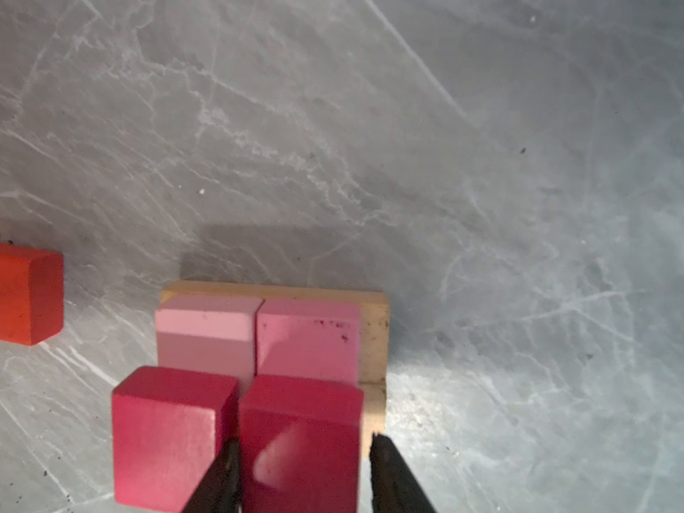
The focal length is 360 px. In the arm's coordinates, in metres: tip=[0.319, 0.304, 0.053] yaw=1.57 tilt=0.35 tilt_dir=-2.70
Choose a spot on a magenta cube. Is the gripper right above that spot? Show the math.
Magenta cube: pixel (300, 489)
Where the gripper would land: (304, 455)
Offset right in the image ≈ 0.000 m
Offset up in the image ≈ -0.002 m
Image right, in the arm's axes = (cos(yaw), sin(yaw)) = (cos(1.57), sin(1.57)) = (0.001, 1.000)
Image up, in the arm's axes = (-sin(yaw), cos(yaw)) = (-1.000, 0.001)
Move = offset right · image right + offset up · image up = 0.000 · (0.001, 1.000) + (-0.002) · (-1.000, 0.001) = (0.002, 0.000) m
Target = tip + move = (0.319, 0.304) + (0.002, 0.000) = (0.321, 0.304) m
Distance to move = √(0.002² + 0.000²) = 0.002 m
Lined up (within 0.02 m)? 0.002 < 0.02, so yes
